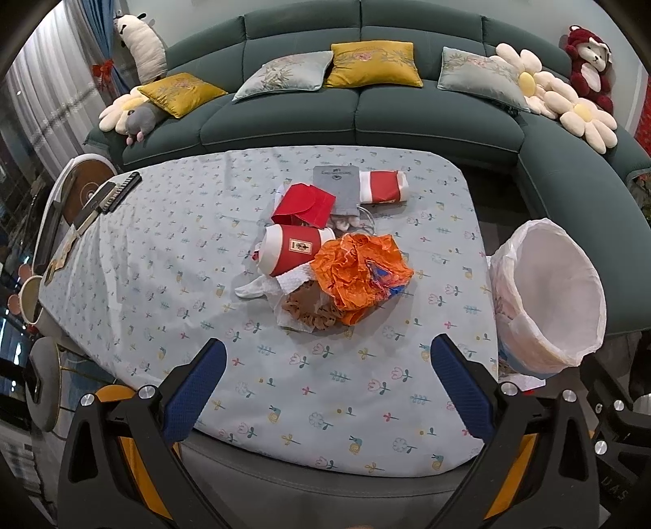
Question: Check: point column 144, row 115 nearer than 40 centimetres to camera? Write 1 for yes and 0 for no.
Answer: 0

Question: Point column 210, row 387 vs point column 228, row 91: is the first one farther from the camera? Write 1 for yes and 0 for no.
Answer: 0

Question: Who's closer to the camera, point column 258, row 73 or point column 193, row 258?
Answer: point column 193, row 258

Question: Work out how far point column 486, row 337 is from the camera's viewpoint. Don't use digits.
Answer: twenty-six centimetres

Question: Say the depth of point column 385, row 389. Don't use digits.
Answer: twenty-five centimetres

